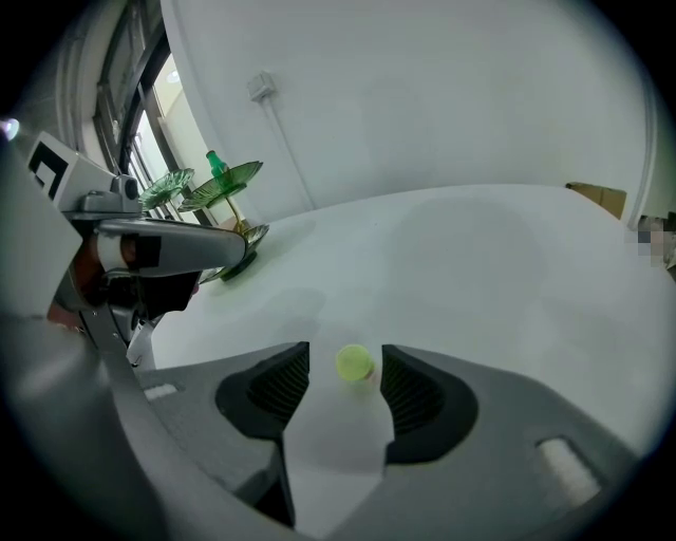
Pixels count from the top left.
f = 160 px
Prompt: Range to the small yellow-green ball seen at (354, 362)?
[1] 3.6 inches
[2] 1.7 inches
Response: 1

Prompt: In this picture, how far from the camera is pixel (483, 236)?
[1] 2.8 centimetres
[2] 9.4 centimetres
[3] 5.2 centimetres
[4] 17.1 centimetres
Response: 4

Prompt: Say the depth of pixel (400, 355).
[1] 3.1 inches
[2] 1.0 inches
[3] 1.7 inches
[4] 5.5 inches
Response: 1

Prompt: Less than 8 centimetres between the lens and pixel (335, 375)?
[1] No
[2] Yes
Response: 1

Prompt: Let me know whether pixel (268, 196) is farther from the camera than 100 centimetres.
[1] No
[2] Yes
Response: 1

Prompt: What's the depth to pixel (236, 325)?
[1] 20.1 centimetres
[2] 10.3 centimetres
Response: 1

